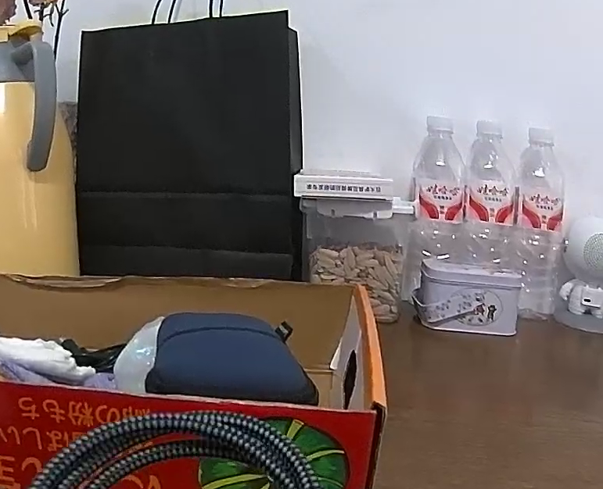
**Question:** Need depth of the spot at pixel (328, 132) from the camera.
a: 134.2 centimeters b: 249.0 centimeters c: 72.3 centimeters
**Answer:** c

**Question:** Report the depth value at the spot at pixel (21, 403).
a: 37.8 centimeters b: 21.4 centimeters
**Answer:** b

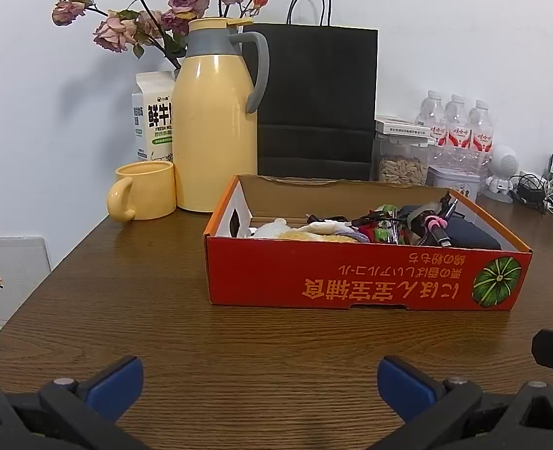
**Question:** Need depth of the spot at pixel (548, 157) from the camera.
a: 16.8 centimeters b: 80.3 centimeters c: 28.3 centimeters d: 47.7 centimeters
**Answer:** b

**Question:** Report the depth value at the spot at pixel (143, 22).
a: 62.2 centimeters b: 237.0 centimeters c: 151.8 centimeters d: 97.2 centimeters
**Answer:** a

